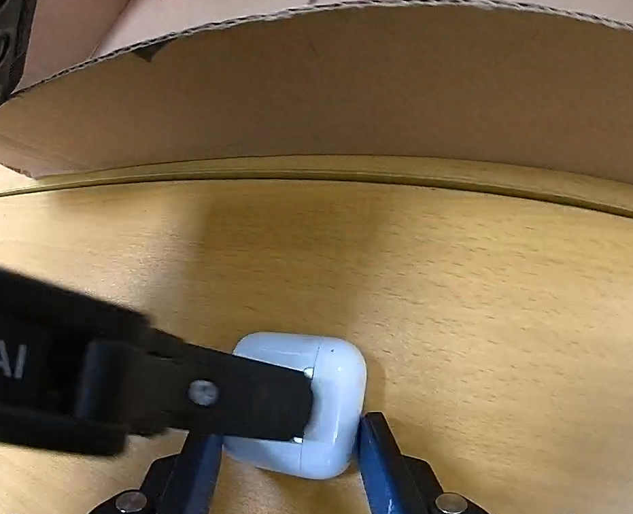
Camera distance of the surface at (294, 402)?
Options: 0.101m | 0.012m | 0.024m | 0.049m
0.101m
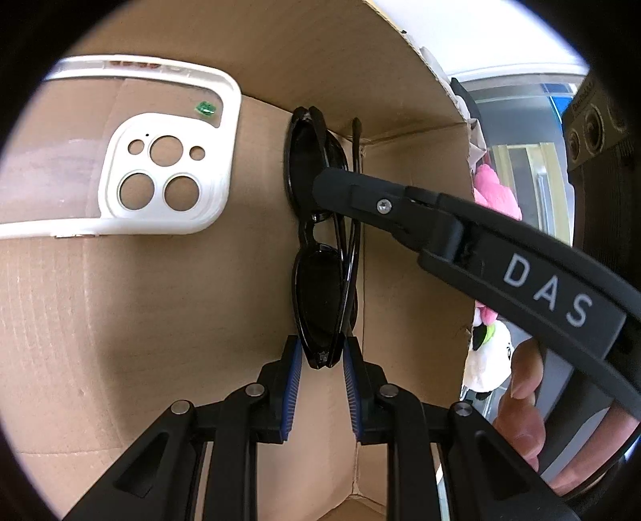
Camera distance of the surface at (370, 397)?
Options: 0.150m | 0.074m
0.074m
